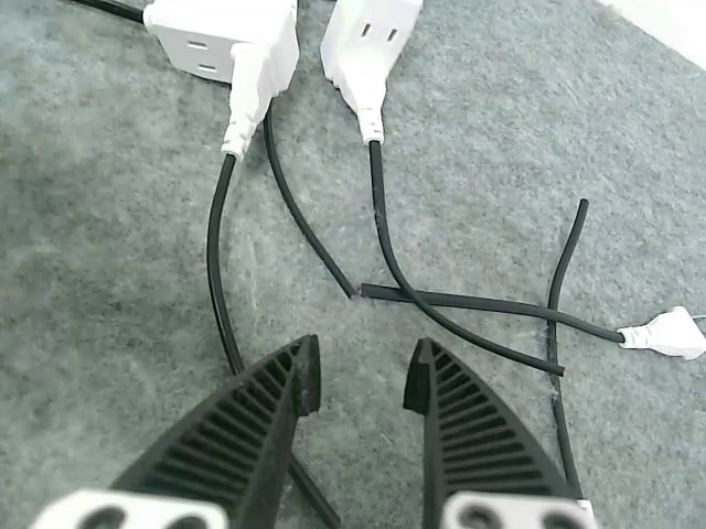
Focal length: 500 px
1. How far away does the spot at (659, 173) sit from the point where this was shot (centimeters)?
About 27.5 centimeters.
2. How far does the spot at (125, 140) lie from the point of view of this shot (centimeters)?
About 17.6 centimeters.
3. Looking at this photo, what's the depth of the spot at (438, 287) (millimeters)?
That's 197 millimeters.
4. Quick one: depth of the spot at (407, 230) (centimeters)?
Estimated at 20.2 centimeters.
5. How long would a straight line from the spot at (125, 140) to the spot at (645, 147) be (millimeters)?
About 266 millimeters, straight-line.
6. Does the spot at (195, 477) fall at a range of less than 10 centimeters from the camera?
yep
